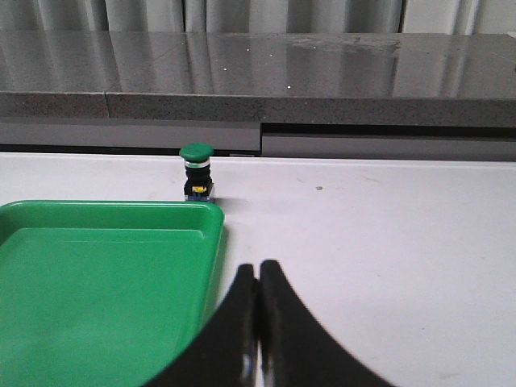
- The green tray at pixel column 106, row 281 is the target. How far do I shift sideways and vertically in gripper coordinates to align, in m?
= 0.141 to the left; 0.144 down
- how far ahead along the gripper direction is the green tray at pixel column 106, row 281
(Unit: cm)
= 21.9
